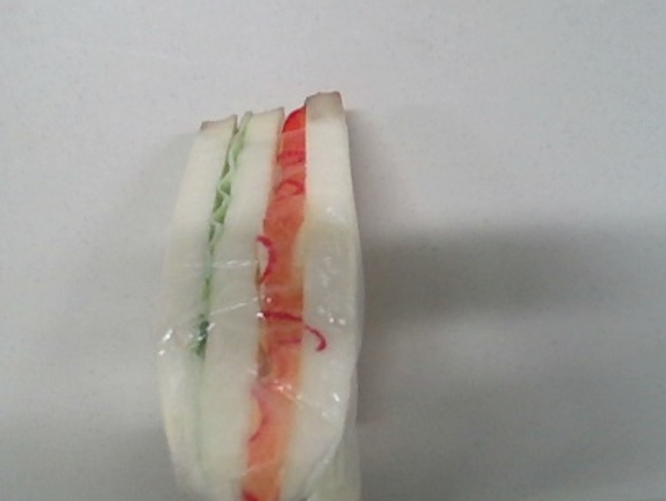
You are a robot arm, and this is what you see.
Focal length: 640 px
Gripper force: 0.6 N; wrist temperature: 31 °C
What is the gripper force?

0.6 N

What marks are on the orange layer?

Thin, curly red strands

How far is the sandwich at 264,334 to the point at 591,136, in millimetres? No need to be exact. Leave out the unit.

144

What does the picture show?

A sandwich in clear plastic wrap, with green and red-orange fillings, against a pale grey surface.

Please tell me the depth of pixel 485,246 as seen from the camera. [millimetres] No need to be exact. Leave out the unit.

229

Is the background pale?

Yes, the background is pale grey.

